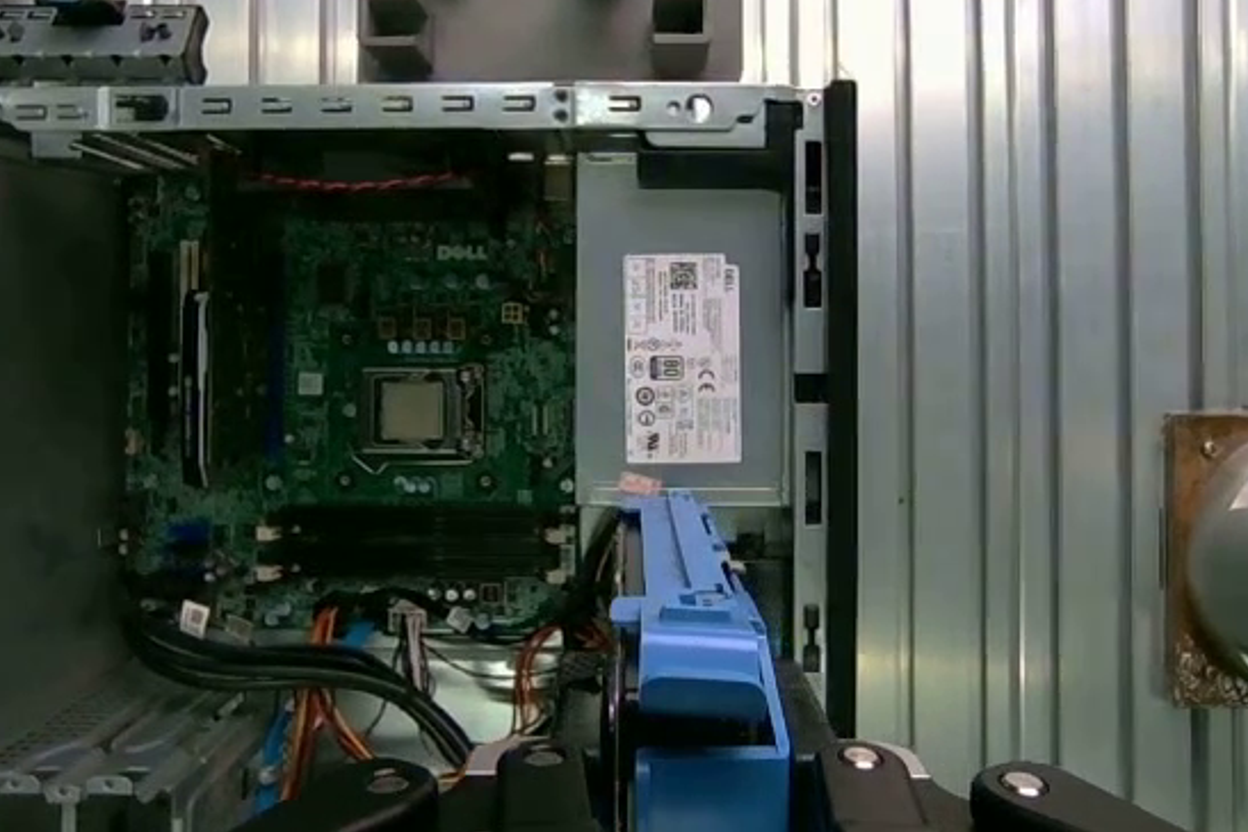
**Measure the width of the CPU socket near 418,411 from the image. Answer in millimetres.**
63 millimetres

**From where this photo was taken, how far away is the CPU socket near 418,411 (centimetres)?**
47.2 centimetres

